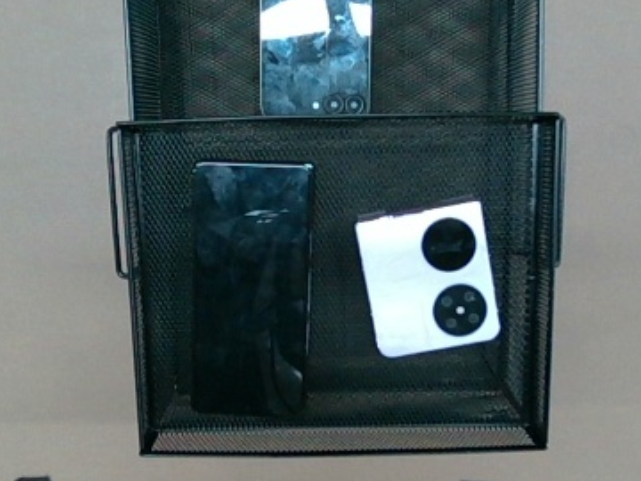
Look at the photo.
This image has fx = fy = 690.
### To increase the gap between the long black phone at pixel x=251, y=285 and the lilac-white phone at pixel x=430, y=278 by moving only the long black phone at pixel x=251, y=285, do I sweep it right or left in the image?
Left.

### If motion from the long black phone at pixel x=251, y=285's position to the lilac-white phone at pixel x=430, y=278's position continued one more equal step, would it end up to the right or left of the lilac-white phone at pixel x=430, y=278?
Right.

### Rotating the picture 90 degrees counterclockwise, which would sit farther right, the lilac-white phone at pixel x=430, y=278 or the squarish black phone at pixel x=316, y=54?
The lilac-white phone.

